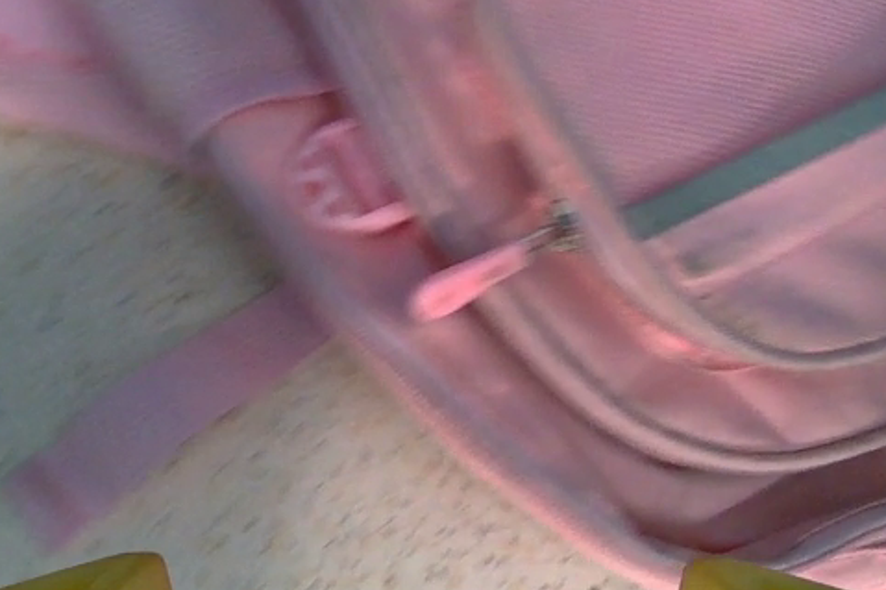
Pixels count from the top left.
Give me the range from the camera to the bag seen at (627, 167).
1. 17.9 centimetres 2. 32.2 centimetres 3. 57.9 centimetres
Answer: 1
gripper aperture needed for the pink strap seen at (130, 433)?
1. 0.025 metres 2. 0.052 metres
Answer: 1
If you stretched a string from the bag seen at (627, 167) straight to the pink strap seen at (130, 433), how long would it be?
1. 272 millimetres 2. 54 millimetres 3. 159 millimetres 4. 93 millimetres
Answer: 3
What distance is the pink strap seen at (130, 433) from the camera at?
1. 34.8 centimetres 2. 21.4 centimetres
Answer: 2
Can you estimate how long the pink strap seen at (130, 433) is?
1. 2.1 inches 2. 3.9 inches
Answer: 2
